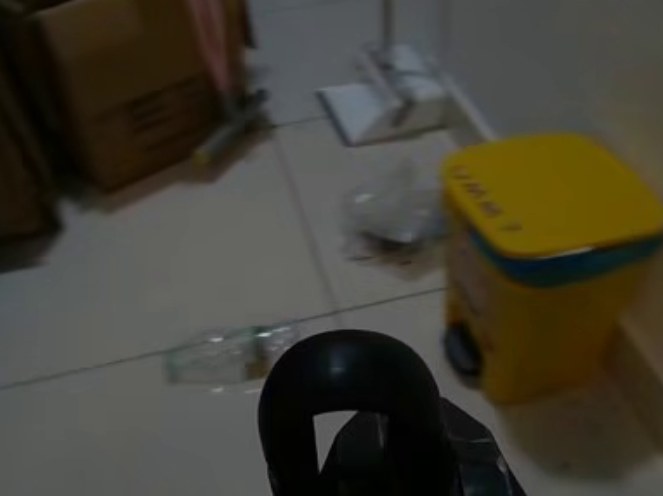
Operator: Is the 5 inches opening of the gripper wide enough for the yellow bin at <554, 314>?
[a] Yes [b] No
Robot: [b] No
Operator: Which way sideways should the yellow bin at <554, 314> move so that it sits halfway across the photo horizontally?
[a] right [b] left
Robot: [b] left
